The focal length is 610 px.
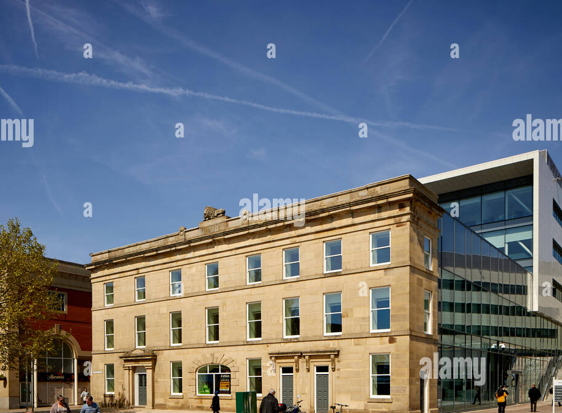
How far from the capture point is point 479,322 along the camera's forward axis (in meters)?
39.8

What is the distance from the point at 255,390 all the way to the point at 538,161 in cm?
3816

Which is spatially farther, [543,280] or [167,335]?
[543,280]

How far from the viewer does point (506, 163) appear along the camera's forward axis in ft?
201

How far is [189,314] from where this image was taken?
137 feet

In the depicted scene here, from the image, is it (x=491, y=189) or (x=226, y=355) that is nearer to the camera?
(x=226, y=355)

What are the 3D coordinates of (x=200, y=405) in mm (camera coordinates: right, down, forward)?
(-5354, 13245, 39553)

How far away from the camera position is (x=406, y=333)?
3073cm

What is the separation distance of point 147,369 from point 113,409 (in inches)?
145

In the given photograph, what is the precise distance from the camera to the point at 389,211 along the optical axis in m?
32.6

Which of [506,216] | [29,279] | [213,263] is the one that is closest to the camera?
[29,279]

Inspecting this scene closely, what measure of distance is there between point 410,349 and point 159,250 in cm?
2129

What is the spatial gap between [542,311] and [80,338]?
4307 cm

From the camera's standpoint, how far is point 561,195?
68.4 metres

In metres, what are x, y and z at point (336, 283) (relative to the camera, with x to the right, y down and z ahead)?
(3.11, 4.39, 34.21)

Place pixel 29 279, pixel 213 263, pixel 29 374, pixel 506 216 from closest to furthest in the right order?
pixel 29 279 < pixel 213 263 < pixel 29 374 < pixel 506 216

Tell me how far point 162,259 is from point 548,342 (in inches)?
1536

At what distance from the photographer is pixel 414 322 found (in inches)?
1233

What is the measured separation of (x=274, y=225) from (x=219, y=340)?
28.3ft

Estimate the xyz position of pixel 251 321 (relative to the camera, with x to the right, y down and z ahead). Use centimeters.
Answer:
(-187, 733, 3823)

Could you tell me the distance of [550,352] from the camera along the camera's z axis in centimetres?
5974

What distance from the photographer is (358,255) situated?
3362 centimetres
